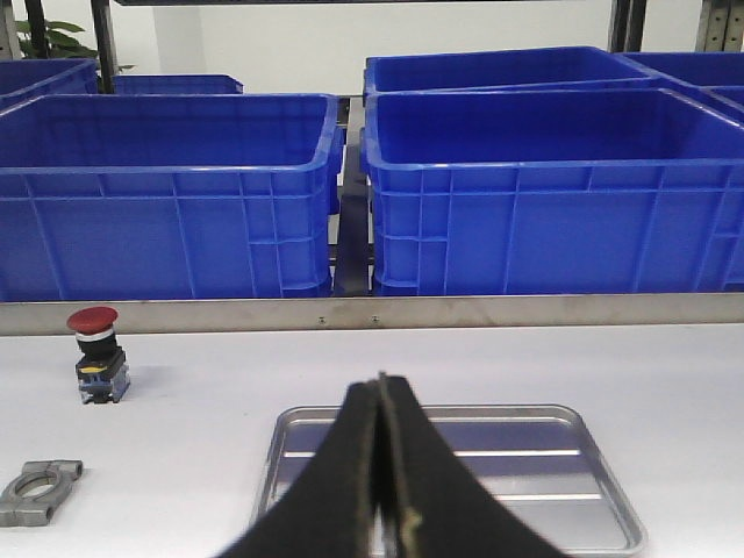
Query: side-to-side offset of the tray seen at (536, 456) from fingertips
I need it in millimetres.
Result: 118 to the right
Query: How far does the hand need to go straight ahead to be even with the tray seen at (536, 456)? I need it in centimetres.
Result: 24.9
